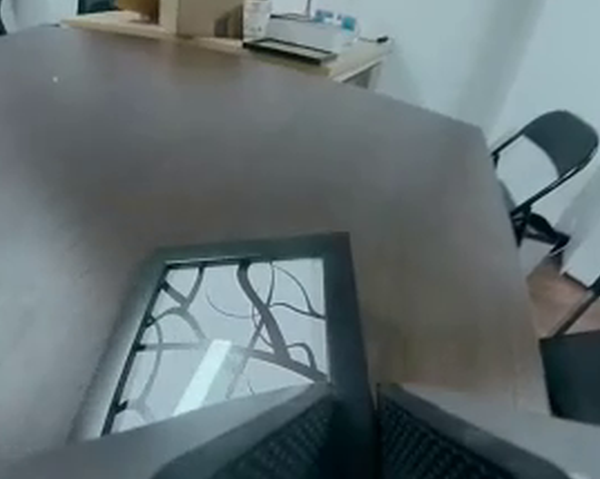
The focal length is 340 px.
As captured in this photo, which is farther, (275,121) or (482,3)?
(482,3)

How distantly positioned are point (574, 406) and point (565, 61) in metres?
1.212

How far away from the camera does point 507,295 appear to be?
0.625ft

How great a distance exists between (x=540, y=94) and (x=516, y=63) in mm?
162

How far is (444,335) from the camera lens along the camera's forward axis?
16.2cm

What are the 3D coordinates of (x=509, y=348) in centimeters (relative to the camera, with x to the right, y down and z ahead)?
(11.3, 6.2, 15.7)

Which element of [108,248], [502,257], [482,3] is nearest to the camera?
[108,248]

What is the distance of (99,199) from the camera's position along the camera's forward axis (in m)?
0.210

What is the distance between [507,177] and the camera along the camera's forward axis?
3.922ft

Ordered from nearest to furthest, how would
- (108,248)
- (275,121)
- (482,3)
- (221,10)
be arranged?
(108,248)
(275,121)
(221,10)
(482,3)

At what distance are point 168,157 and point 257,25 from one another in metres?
0.631

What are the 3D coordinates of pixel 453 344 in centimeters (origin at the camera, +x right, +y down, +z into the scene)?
(7.8, 5.6, 15.8)

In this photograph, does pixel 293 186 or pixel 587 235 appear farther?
pixel 587 235

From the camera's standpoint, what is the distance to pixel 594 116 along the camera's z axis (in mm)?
967

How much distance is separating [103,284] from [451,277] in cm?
19.6

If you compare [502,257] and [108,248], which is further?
[502,257]

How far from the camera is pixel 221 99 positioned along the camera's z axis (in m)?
0.390

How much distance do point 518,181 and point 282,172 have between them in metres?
1.299

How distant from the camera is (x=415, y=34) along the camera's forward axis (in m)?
1.226

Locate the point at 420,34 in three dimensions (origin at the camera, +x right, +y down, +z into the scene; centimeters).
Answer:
(48.1, -87.7, 121.7)

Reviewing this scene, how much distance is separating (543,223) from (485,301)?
1399 millimetres

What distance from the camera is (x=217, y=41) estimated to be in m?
0.715

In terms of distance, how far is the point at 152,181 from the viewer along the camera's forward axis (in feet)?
0.769
